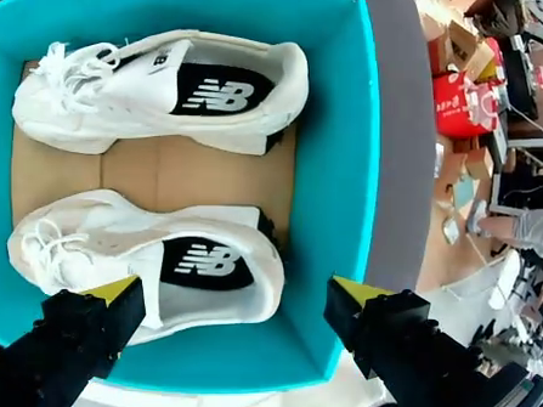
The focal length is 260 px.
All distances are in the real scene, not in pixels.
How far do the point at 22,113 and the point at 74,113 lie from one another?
0.08 metres

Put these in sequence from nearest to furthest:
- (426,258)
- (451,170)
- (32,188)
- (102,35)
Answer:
(102,35)
(32,188)
(451,170)
(426,258)

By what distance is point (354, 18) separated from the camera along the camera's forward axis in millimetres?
143

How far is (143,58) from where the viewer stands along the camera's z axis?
0.14m

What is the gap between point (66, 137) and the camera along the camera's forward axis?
0.16m

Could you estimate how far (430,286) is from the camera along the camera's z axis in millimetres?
1411

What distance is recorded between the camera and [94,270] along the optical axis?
13.9 centimetres

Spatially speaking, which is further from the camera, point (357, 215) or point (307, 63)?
point (307, 63)

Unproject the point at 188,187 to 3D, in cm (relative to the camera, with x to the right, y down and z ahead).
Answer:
(-8.4, -1.6, 25.2)

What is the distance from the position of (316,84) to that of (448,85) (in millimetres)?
1286

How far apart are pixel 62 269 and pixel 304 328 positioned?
214 millimetres

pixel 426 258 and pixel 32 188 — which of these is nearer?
pixel 32 188

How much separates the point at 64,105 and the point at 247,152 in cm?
17.7

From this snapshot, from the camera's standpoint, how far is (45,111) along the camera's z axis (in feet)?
0.47

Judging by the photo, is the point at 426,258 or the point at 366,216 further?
the point at 426,258

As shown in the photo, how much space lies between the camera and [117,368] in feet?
0.46

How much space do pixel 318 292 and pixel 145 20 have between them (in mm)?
274

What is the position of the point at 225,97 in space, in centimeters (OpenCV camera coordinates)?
(-3.8, -9.1, 20.6)

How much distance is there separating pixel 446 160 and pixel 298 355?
1.52m

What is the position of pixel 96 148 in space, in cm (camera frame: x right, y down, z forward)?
(-17.2, -5.2, 20.8)

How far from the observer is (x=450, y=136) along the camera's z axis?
1243 millimetres

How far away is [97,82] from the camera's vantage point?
14.2 cm

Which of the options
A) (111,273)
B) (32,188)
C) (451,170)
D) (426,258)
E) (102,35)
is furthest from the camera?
(426,258)
